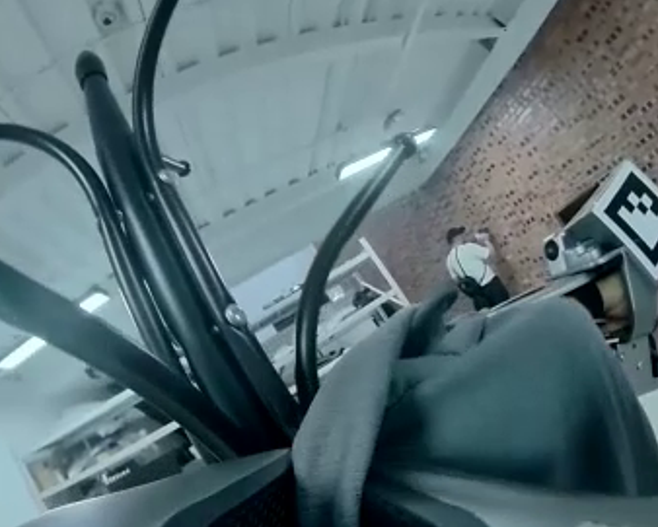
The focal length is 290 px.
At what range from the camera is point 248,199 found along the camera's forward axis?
8.919 feet

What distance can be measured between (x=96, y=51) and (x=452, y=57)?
111.74 inches

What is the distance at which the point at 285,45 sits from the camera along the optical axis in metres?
1.45

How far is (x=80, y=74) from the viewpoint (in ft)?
0.60

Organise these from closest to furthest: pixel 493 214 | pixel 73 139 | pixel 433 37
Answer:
pixel 73 139, pixel 433 37, pixel 493 214

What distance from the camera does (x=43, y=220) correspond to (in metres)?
1.36

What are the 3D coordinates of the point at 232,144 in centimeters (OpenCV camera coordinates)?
(-67.6, -86.7, 198.9)

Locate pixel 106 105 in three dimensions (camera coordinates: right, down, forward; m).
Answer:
(-0.161, -0.122, 0.172)

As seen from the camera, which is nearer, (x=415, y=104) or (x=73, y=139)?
(x=73, y=139)

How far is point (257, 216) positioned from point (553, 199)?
2936mm

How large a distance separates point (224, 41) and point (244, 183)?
1288 mm

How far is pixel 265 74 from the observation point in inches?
56.42

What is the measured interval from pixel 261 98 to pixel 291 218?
154.5 centimetres

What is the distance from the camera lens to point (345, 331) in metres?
2.78

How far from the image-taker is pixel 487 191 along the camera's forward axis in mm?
3247

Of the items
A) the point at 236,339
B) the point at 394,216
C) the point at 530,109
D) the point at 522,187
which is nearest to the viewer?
the point at 236,339

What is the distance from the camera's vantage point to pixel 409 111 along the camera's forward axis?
116.63 inches

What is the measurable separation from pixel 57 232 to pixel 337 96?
2.26 m

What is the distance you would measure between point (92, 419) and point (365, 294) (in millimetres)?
2730

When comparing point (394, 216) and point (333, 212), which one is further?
point (394, 216)

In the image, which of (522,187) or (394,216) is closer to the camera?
(522,187)

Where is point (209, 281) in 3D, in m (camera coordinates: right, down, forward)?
(-0.056, 0.008, 0.132)

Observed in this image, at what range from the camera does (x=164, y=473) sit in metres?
1.51
